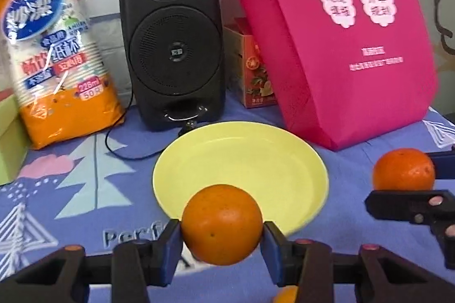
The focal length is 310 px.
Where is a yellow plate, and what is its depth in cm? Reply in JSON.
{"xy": [259, 158], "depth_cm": 36.5}
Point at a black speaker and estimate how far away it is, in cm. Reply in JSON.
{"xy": [169, 0], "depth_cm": 33.9}
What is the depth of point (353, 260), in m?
0.091
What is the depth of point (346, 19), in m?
0.369
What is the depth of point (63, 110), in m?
0.382
